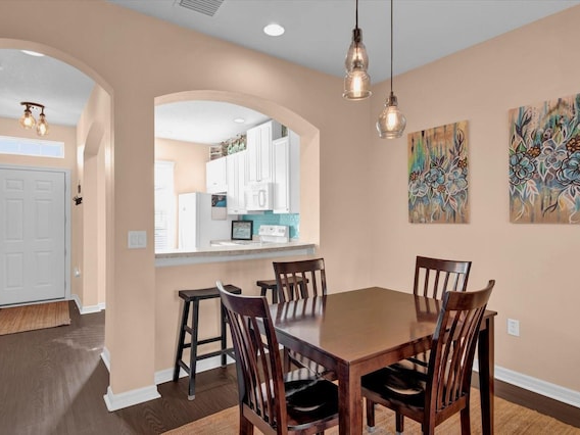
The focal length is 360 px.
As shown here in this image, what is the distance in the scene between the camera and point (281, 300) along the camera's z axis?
93.4 inches

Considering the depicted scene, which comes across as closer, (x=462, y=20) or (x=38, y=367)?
(x=462, y=20)

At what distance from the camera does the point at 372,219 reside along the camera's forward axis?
3.93 meters

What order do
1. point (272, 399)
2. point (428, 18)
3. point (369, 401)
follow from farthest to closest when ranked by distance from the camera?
point (428, 18)
point (369, 401)
point (272, 399)

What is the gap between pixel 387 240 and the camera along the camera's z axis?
3765 millimetres

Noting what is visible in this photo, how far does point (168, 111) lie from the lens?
4662mm

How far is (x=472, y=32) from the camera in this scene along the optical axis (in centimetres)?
278

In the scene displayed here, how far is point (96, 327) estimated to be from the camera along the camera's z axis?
423 centimetres

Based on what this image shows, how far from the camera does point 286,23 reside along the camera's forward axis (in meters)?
2.68

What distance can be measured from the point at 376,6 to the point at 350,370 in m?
2.33

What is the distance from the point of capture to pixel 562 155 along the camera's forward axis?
2.48m

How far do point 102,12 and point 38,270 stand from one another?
4.46 m

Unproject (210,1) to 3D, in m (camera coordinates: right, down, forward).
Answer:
(-0.52, -1.43, 2.37)

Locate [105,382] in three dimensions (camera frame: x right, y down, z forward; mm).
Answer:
(-1457, 1304, 2835)

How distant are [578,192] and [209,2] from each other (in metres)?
2.79

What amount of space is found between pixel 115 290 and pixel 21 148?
4279mm

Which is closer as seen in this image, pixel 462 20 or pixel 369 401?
pixel 369 401

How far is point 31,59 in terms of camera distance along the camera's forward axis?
3.25m

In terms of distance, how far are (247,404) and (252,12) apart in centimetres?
246

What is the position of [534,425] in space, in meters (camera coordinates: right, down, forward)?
(1.51, 1.28, 2.18)

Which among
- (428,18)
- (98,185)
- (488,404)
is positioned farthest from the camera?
(98,185)

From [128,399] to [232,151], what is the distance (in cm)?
431
